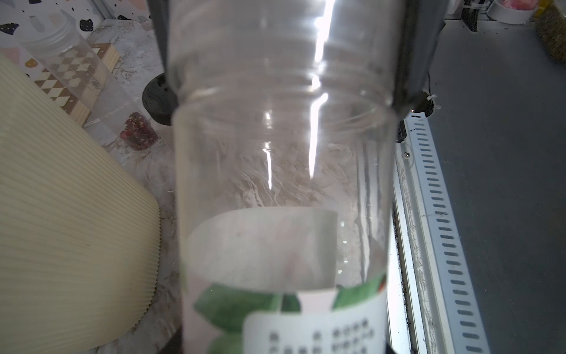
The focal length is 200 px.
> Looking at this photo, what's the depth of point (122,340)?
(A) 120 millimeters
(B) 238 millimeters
(B)
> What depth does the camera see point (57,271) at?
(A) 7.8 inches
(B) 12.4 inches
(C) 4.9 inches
(C)
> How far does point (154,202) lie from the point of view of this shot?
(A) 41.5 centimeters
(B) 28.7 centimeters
(B)
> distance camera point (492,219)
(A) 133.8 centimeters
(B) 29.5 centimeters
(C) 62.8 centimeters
(B)
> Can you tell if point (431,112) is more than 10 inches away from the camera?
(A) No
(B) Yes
(B)
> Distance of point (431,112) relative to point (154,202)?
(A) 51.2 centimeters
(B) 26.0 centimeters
(A)
